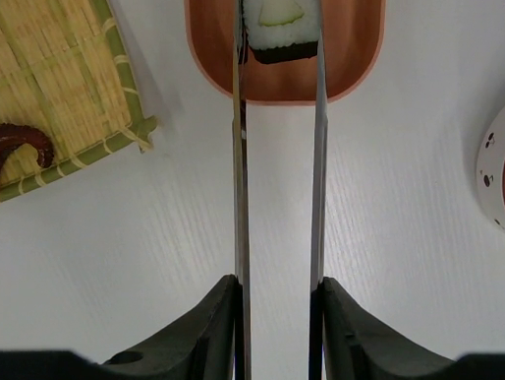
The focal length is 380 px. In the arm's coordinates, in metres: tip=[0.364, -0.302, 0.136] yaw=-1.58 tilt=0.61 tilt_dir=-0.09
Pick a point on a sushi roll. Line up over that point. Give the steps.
Sushi roll: pixel (282, 26)
Spot straight below the gripper: (274, 219)
Error right in the image ~ 0.002 m
Error up in the image ~ 0.110 m
Image right, in the arm's axes = (cos(yaw), sin(yaw)) = (cos(-1.58), sin(-1.58)) = (-0.009, -1.000)
Image up, in the arm's axes = (-sin(yaw), cos(yaw)) = (1.000, -0.009)
Move = error right * image right + error up * image up = 0.002 * (-0.009, -1.000) + 0.110 * (1.000, -0.009) = (0.110, -0.003) m
Goal = tip + move = (0.364, -0.302) + (0.110, -0.003) = (0.474, -0.305) m
Distance to move = sqrt(0.110**2 + (-0.003)**2) = 0.110 m
Lined up before moving (within 0.02 m)? 0.110 >= 0.02, so no
